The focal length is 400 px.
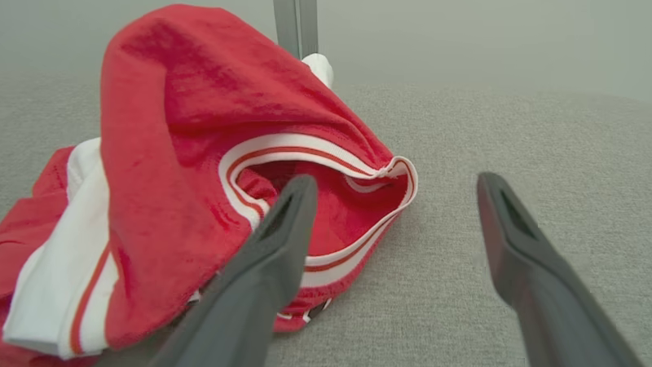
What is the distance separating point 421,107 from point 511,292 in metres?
0.339

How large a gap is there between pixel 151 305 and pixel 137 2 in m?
0.768

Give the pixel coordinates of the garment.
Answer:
(186, 172)

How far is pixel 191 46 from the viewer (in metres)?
0.197

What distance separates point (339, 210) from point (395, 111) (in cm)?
19.0

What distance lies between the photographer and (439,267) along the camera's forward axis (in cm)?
23.4

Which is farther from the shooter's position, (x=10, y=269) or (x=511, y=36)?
(x=511, y=36)

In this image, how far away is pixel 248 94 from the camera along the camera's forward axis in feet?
0.682

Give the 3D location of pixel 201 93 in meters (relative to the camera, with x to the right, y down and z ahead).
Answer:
(-0.060, -0.044, 0.202)

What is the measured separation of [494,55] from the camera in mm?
704

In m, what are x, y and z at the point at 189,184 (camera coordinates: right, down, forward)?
(-0.060, 0.000, 0.190)

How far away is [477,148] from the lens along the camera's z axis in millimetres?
331

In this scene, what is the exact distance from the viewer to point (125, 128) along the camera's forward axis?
172 mm

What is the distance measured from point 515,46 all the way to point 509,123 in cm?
40.7

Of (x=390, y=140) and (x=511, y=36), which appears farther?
(x=511, y=36)

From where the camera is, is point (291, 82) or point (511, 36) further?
point (511, 36)

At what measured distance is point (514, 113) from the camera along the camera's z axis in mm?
389

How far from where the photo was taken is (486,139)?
345mm
